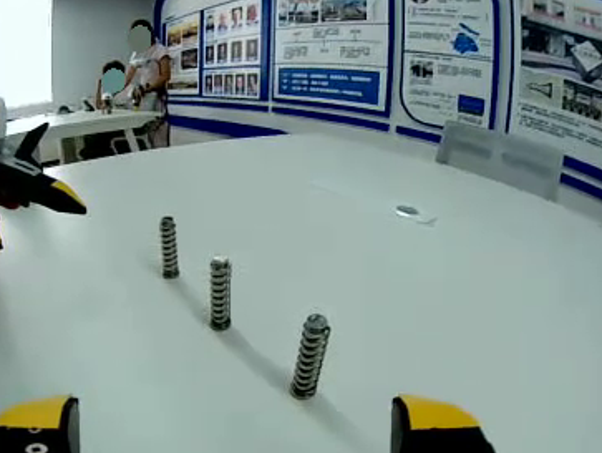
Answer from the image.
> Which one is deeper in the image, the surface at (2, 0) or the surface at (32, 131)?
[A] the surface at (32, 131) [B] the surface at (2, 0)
B
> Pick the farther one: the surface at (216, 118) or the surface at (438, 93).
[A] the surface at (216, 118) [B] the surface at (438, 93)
A
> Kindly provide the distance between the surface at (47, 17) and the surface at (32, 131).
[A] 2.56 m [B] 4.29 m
B
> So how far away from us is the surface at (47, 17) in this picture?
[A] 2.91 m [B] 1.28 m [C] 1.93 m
A
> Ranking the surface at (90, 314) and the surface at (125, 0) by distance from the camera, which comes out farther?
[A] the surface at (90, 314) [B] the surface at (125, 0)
B
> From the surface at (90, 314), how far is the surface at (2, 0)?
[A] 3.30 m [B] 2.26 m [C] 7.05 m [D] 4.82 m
D
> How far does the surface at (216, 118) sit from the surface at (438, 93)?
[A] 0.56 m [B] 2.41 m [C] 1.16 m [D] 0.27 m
B
